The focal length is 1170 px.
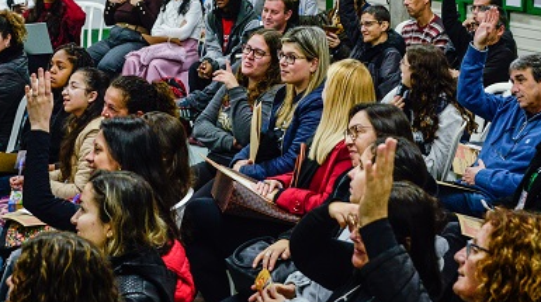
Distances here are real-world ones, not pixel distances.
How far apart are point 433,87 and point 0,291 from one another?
7.69 ft

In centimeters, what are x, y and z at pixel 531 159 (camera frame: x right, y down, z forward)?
(104, 3, 469)

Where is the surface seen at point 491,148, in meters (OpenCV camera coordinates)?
(0.99, -0.01, 5.32)

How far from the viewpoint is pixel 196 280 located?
4.73 meters

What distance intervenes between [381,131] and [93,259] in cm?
165

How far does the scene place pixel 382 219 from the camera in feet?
8.05

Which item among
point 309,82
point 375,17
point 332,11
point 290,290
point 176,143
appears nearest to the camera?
point 290,290

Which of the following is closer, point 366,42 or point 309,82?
point 309,82

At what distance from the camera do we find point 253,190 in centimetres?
442

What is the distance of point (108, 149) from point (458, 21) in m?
3.91

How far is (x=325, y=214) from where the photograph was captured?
3.35m

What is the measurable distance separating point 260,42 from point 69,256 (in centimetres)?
324

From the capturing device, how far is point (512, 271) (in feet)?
8.52

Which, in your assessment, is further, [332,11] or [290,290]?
[332,11]

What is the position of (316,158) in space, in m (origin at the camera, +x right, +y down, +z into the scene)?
(0.18, 0.03, 4.59)

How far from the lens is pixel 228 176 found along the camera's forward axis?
444 centimetres

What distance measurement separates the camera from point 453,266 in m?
3.50

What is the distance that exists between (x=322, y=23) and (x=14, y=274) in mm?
5287

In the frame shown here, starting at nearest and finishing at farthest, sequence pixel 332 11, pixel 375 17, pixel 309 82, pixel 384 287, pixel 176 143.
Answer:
pixel 384 287 < pixel 176 143 < pixel 309 82 < pixel 375 17 < pixel 332 11

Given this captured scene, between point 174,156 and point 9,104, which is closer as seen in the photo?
point 174,156

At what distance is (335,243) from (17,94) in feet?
10.2

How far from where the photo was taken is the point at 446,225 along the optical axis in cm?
396

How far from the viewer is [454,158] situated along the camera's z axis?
5293 mm
